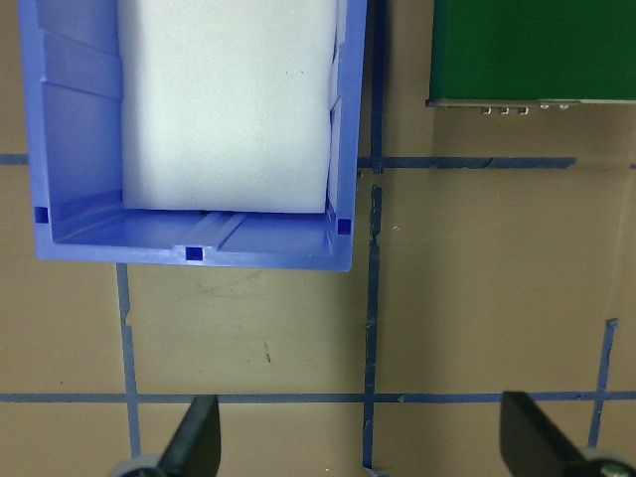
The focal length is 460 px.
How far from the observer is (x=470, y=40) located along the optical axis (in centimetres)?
33.5

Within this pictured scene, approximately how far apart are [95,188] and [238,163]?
0.110 m

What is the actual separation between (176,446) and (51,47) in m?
0.268

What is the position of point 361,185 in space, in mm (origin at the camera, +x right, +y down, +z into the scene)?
(36, -49, 424)

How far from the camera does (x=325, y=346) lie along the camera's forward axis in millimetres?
458

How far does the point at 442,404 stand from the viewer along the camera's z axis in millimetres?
472

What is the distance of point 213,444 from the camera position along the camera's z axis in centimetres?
13.3

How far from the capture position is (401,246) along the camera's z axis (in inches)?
17.19

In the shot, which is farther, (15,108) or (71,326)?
(71,326)

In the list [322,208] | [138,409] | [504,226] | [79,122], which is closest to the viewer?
[79,122]

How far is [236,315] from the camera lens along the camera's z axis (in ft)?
1.479

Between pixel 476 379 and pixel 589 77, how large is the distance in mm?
294

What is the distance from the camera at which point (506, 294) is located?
0.447 meters

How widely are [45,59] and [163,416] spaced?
354mm

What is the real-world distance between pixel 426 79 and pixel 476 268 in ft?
0.595

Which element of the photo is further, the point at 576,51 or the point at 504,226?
the point at 504,226

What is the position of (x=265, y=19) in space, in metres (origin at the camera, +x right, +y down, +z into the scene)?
(-0.045, -0.174, 0.365)

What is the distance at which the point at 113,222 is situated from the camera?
358 mm

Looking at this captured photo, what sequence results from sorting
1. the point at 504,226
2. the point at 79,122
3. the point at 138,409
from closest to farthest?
1. the point at 79,122
2. the point at 504,226
3. the point at 138,409

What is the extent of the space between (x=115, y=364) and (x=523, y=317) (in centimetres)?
40.8

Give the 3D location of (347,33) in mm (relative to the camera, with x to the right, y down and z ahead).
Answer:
(15, -122, 272)

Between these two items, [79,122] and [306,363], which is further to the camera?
[306,363]

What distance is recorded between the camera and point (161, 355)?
1.508ft
